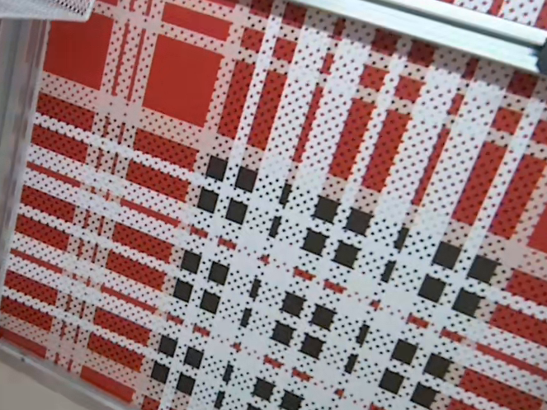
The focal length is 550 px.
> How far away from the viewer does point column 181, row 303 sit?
~23.8 in
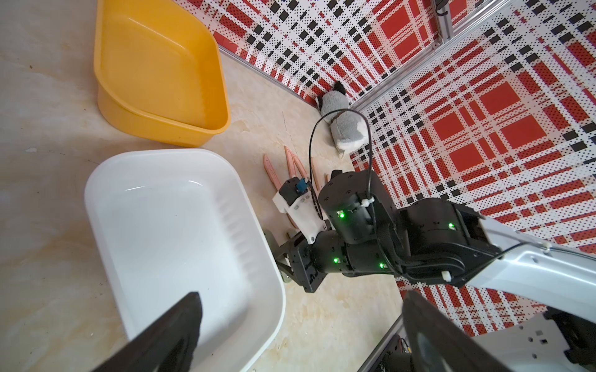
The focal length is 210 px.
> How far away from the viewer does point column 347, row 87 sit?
~32.7 in
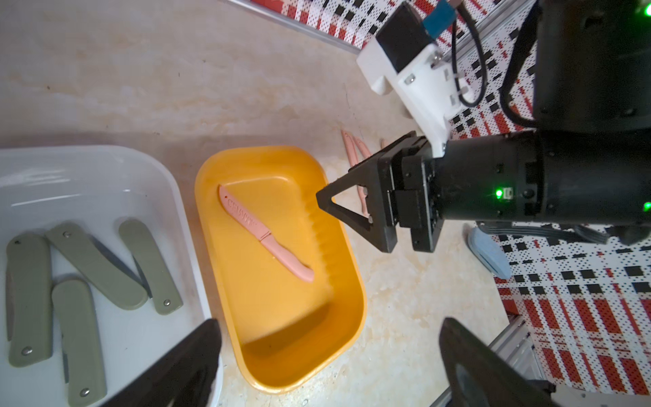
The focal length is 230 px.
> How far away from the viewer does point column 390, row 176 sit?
~6.2 in
